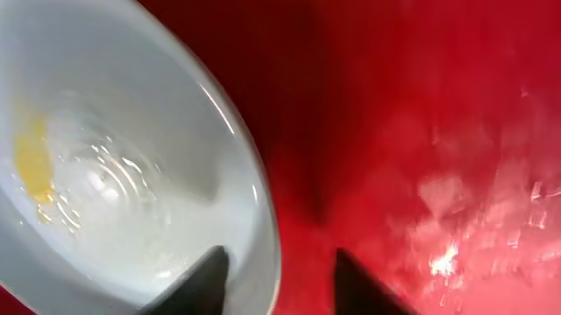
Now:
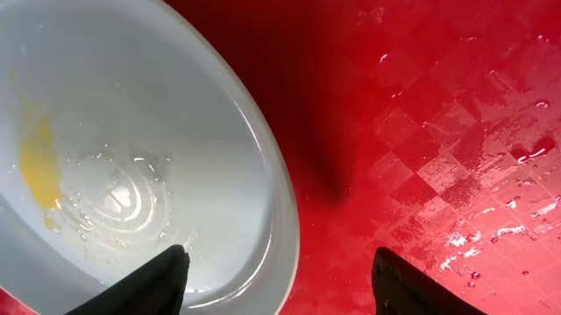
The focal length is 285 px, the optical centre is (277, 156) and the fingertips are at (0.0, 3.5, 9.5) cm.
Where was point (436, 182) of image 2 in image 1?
[436, 205]
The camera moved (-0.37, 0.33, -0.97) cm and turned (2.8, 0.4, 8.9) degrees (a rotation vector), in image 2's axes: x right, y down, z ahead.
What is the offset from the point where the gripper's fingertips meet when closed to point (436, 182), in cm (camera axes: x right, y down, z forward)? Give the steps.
In image 1: (436, 205)
Lens distortion: small
With the camera's turn undone = (436, 205) rotated by (-2.8, -0.4, -8.9) degrees = (441, 194)
Parallax in y = 194 - 182 = 12 px
Pixels from centre = 194 - 156 = 38 px
Depth = (focal length * move down - pixels from centre * move ahead) / parallax = (285 * 0.33 - 38 * (-0.97)) / 12 = (94.05 - (-36.86)) / 12 = 130.91 / 12 = 10.9 cm
Right of the camera = (x - centre x) * depth / focal length = (436 - 277) * 10.9 / 285 = 6.1 cm
Down from the camera = (y - centre y) * depth / focal length = (182 - 156) * 10.9 / 285 = 1.0 cm
From the fingertips = (right, down, depth) - fingertips = (6.1, 1.0, 10.9) - (0.0, 3.5, 9.5) = (6.1, -2.5, 1.4) cm
If I closed now, would that point be between the fingertips? no
